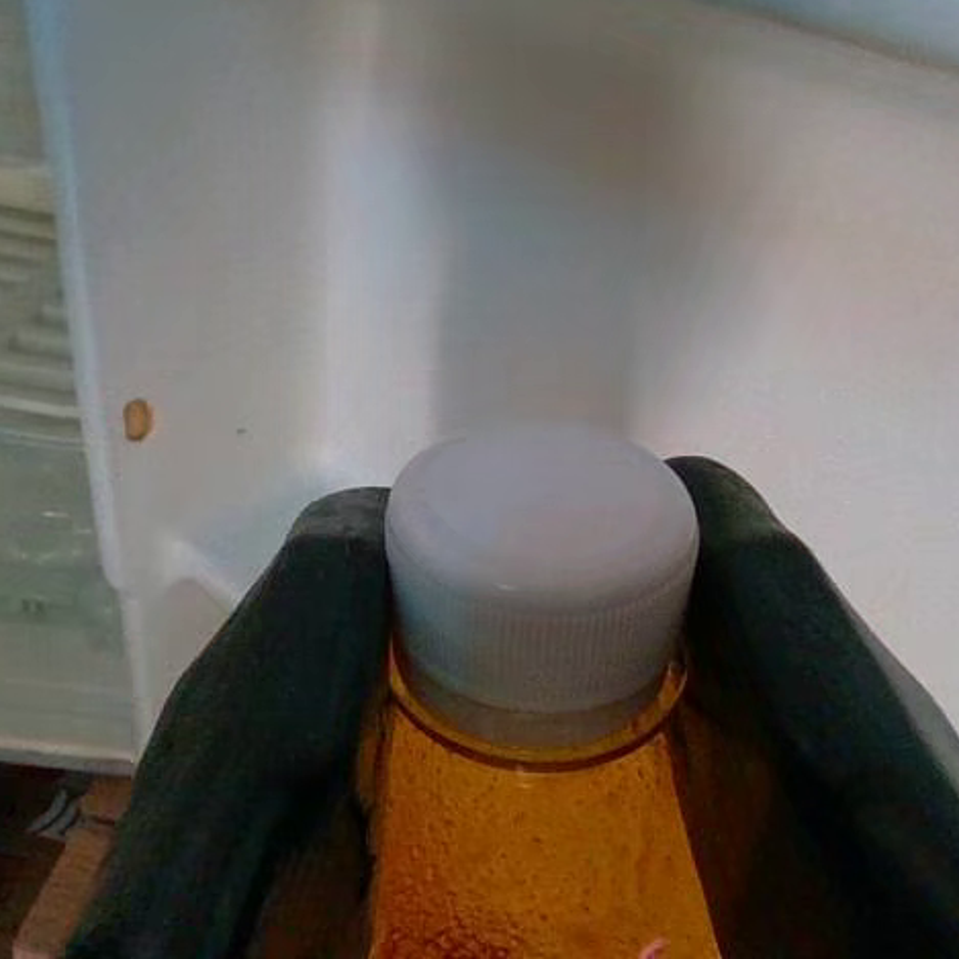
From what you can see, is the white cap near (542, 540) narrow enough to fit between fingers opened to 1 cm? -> Nope.
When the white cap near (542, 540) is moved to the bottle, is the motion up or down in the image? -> Down.
